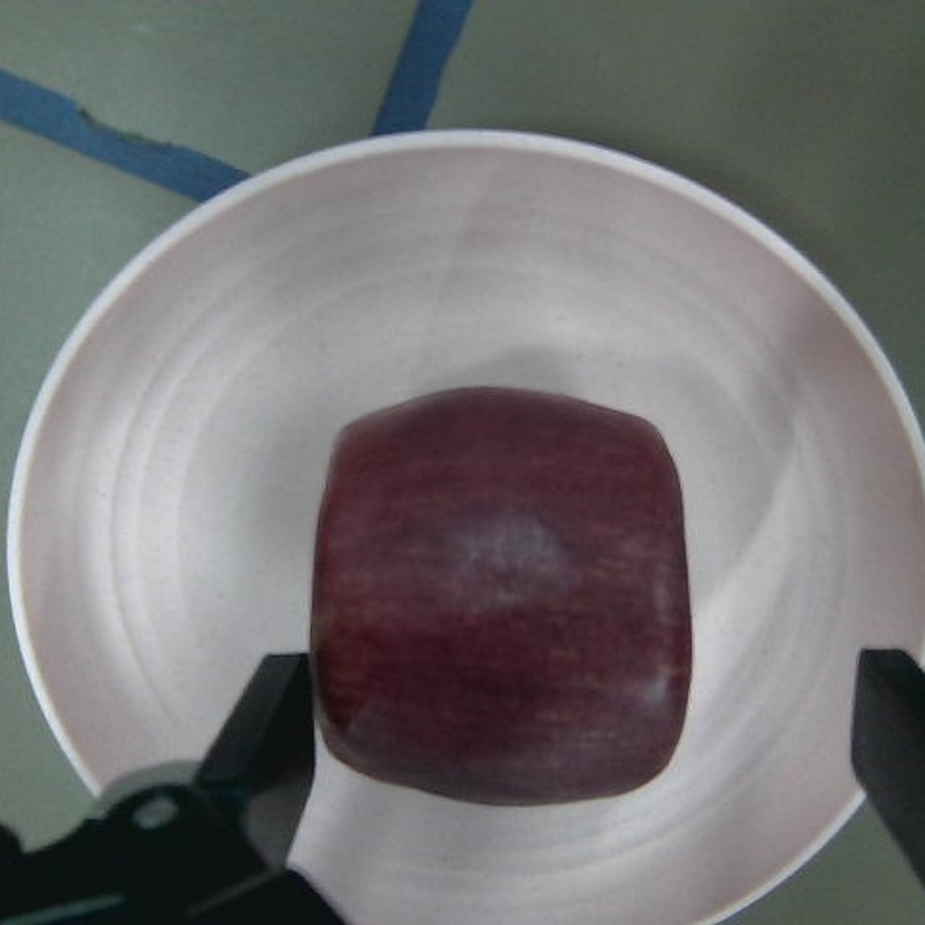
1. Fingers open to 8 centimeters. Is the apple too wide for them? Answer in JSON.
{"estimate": false}
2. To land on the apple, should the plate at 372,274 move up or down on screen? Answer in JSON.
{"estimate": "down"}
